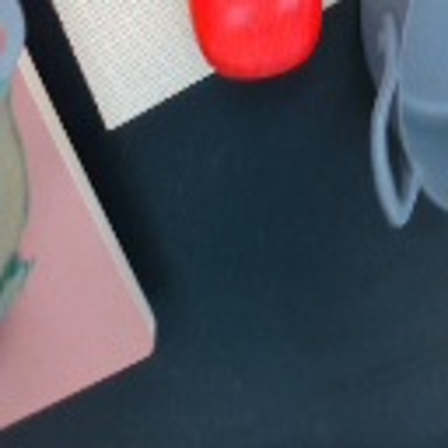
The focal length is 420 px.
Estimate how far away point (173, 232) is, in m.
0.246
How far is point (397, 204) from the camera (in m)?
0.164
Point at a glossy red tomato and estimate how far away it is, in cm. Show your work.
Pixel: (243, 40)
Opposite edges: (197, 40), (316, 40)
Apparent span = 316 - 197 = 119 px
True span ~ 4.9 cm
Distance from the camera = focal length * true span / apparent span = 420 * 4.9 / 119 = 17.3 cm
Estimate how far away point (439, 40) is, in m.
0.202
